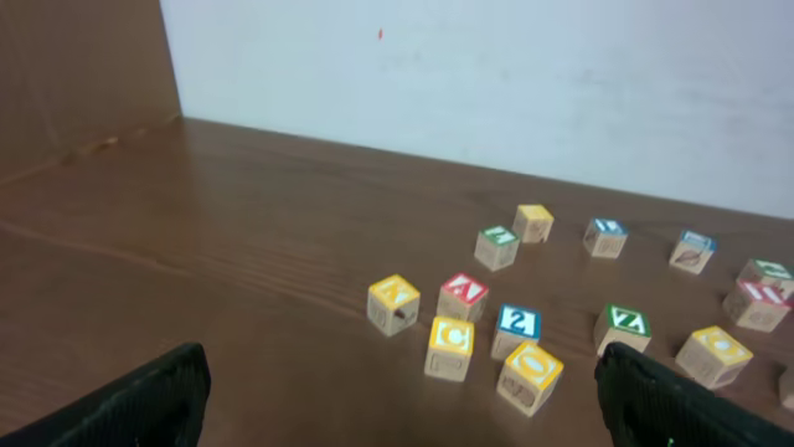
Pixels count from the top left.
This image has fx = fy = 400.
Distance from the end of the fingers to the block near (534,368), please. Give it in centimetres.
I'd put it at 19.9 centimetres.
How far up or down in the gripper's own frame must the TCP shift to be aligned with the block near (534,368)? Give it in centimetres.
The gripper's vertical error to the block near (534,368), expressed in its own frame, is 12.8 centimetres down.
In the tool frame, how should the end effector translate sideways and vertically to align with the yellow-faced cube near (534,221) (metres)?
The in-plane displacement from the gripper axis to the yellow-faced cube near (534,221) amounts to 0.143 metres to the right and 0.114 metres down.
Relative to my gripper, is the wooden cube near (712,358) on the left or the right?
It's right for the wooden cube near (712,358).
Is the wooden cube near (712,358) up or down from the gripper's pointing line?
For pointing at the wooden cube near (712,358), the required vertical shift in the end effector's frame is down.
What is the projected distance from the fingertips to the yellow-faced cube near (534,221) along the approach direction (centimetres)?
Roughly 31.6 centimetres.
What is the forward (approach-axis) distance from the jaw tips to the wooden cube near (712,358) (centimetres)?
14.5 centimetres or so.
